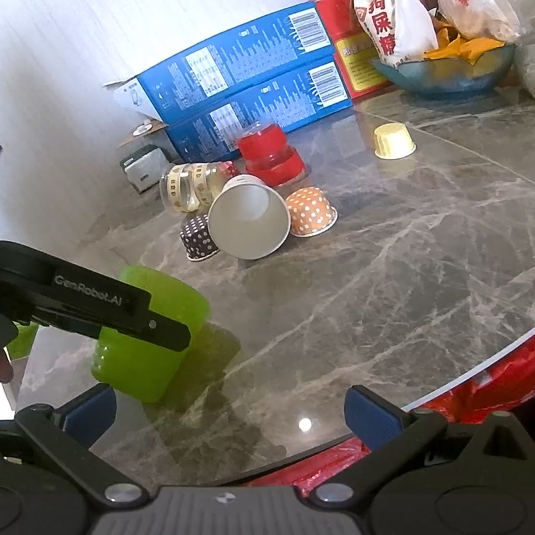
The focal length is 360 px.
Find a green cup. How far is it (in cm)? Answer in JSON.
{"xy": [139, 369], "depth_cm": 22.9}
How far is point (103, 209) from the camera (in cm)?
75.5
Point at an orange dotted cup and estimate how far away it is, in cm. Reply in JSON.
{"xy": [311, 210], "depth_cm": 30.4}
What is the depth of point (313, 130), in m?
0.511
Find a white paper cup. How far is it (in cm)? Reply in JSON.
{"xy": [249, 219], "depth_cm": 30.6}
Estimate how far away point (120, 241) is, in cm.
54.4
